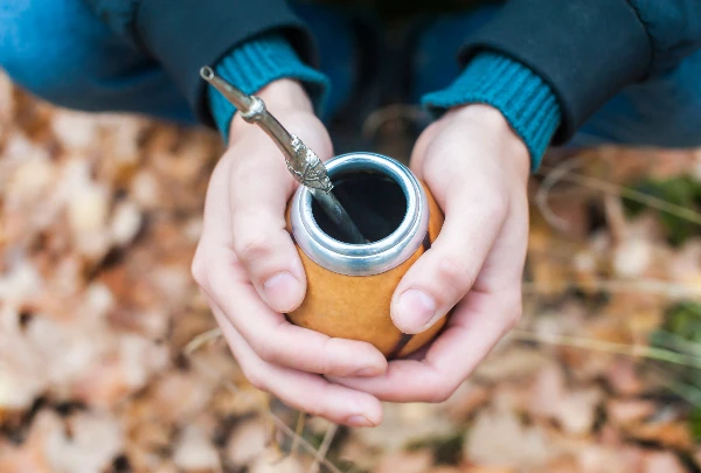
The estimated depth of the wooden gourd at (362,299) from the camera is 20.8 inches.
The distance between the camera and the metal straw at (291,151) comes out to 19.3 inches.
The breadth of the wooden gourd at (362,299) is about 3.6 inches.
